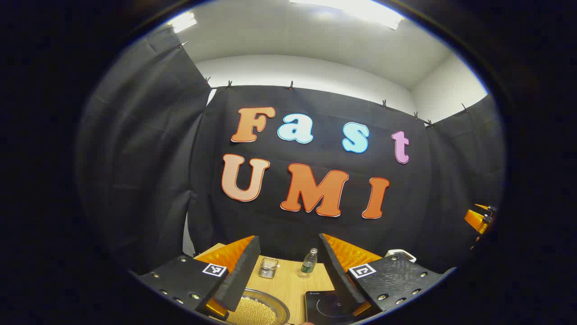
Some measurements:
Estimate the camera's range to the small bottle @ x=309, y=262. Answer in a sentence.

The distance from the camera to the small bottle @ x=309, y=262 is 49.6 centimetres.

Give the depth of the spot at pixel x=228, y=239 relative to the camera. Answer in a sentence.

The camera is separated from the spot at pixel x=228, y=239 by 73.9 centimetres.

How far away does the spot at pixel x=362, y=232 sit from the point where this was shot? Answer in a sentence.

Seen from the camera, the spot at pixel x=362, y=232 lies at a depth of 65.7 centimetres.

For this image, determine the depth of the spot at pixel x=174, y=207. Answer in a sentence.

The photo places the spot at pixel x=174, y=207 at a depth of 65.0 centimetres.

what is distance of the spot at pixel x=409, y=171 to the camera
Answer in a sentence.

The range from the camera to the spot at pixel x=409, y=171 is 65.3 centimetres.

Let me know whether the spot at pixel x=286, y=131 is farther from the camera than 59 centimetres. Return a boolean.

true

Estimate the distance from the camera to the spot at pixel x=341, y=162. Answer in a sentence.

Along the camera's viewing axis, the spot at pixel x=341, y=162 is 75.5 centimetres out.

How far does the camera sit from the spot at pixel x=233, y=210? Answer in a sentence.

From the viewpoint of this photo, the spot at pixel x=233, y=210 is 75.8 centimetres away.

